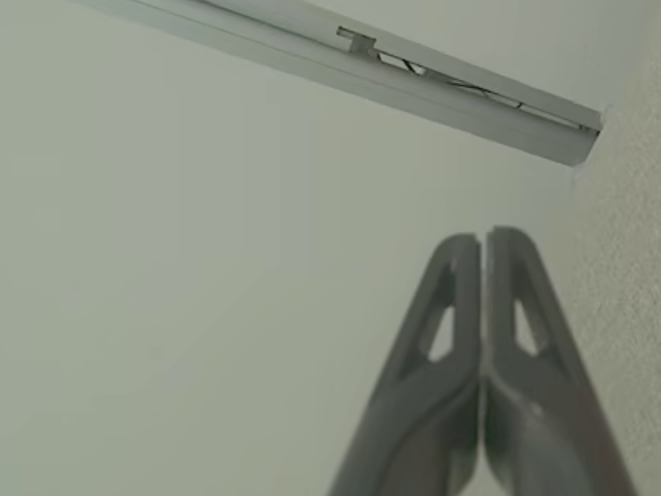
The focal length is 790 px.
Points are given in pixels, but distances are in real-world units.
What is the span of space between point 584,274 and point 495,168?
1.366 feet

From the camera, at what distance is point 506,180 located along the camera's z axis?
29.88 inches

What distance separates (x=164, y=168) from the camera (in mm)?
782

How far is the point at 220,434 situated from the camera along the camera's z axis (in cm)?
94.1

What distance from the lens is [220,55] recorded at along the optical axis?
2.370 feet

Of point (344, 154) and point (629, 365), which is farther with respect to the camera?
point (344, 154)

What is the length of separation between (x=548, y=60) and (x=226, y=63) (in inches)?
11.41

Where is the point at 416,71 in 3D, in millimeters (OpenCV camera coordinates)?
(78, -161, 712)

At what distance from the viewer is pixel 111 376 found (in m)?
0.910

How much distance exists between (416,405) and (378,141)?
0.680 m

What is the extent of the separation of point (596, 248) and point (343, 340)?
1.775ft

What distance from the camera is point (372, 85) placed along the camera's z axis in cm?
72.2

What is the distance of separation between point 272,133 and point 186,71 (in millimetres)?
93

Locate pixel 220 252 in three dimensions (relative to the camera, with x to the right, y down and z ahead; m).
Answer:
(-0.107, 0.003, 0.823)

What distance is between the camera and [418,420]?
3.07 inches

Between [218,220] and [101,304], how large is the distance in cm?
15.9

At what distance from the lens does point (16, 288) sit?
2.827ft

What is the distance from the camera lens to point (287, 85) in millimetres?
731

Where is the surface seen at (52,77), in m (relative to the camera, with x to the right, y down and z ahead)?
(-0.243, -0.152, 0.745)

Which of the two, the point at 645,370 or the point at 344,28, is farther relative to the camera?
the point at 344,28
